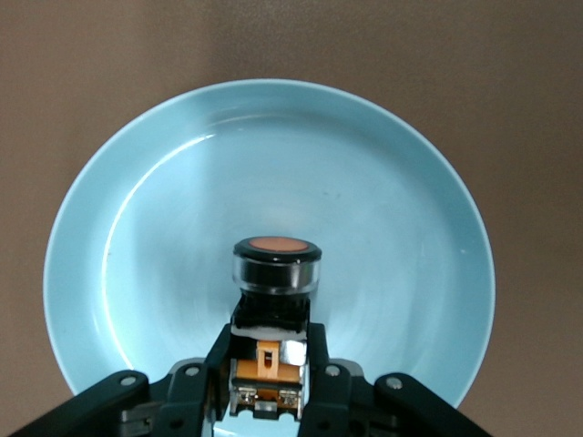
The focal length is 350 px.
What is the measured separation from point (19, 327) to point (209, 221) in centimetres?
10.6

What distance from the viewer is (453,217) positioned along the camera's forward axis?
147mm

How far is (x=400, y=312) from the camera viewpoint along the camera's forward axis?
0.533 feet

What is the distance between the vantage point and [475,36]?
144 millimetres

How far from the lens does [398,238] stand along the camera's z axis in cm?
15.5

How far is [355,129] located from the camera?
14.1cm

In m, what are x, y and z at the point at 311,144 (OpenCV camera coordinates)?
(0.007, -0.032, 0.144)

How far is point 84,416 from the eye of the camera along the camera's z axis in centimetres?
9.3

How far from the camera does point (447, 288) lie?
0.157 m

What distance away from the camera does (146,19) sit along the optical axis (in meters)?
0.140

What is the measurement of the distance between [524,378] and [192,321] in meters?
0.165

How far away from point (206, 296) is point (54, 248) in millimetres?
63

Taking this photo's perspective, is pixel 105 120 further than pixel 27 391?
No

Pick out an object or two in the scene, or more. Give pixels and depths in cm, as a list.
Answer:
- light blue plate [274,155]: 14.4 cm
- orange switch [275,264]: 12.7 cm

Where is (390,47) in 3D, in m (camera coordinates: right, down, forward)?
(0.039, -0.072, 0.144)

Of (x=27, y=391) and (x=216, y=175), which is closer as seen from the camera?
(x=216, y=175)

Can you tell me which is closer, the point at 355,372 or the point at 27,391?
the point at 355,372

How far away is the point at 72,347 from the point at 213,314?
0.061 m
